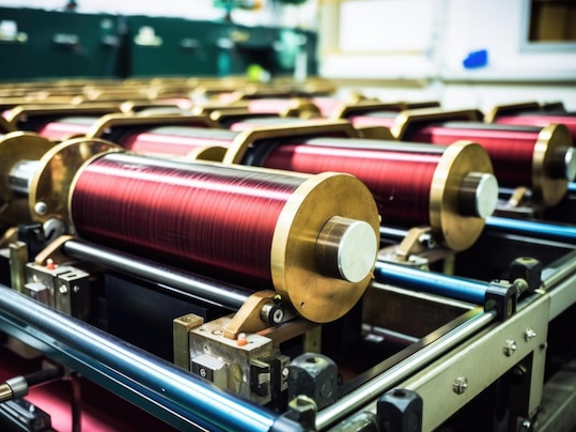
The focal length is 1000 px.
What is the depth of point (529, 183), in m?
1.36
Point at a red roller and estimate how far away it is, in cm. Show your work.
Location: (236, 226)
Edge pixels: (72, 189), (375, 256)
Span in pixels = √((375 - 72)² + (256 - 189)²) = 310 px
Physical span ≈ 28.7 cm
Distance = focal length · physical span / span in pixels = 1000 · 28.7 / 310 = 92.6 cm
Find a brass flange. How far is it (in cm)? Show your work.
Location: (304, 242)
Edge pixels: (307, 318), (333, 173)
Span in pixels = √((333 - 307)² + (318 - 173)²) = 147 px
Physical span ≈ 13.0 cm
Distance = focal length · physical span / span in pixels = 1000 · 13.0 / 147 = 88.4 cm
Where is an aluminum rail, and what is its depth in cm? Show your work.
Location: (159, 275)
Edge pixels: (63, 245), (245, 301)
Span in pixels = √((245 - 63)² + (301 - 245)²) = 190 px
Physical span ≈ 18.3 cm
Distance = focal length · physical span / span in pixels = 1000 · 18.3 / 190 = 96.3 cm
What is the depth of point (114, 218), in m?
1.03
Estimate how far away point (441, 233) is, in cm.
114.3
